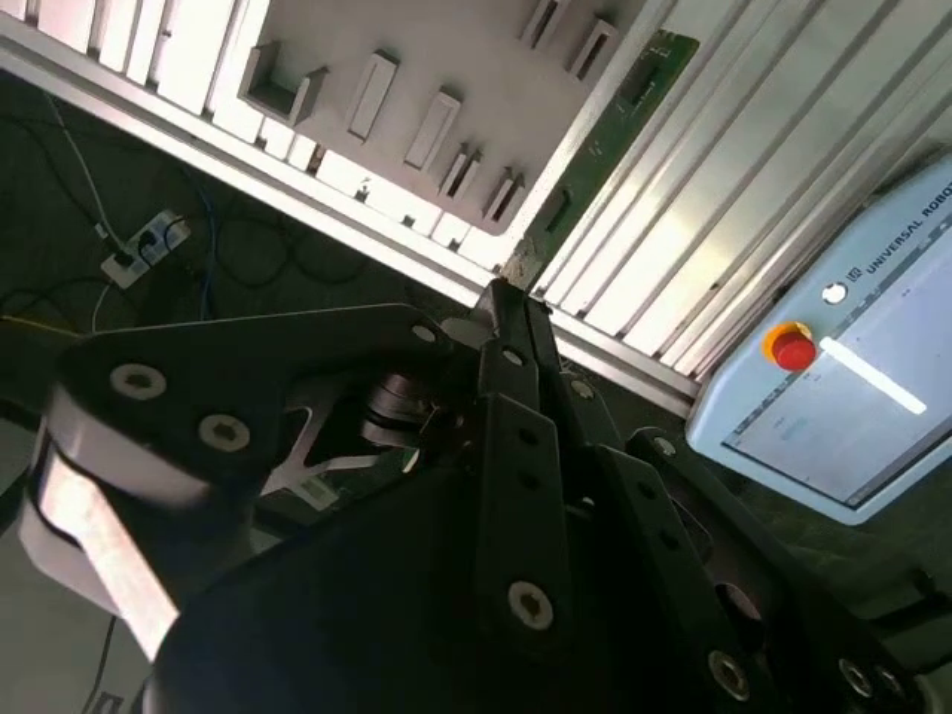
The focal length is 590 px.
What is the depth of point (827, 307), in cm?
44.2
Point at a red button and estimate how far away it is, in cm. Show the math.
Location: (795, 350)
Opposite edges: (794, 332), (794, 371)
Span in pixels = 371 - 332 = 39 px
True span ~ 3.0 cm
Depth = focal length * true span / span in pixels = 590 * 3.0 / 39 = 45.4 cm
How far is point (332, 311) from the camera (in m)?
0.11
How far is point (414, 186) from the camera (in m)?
0.43
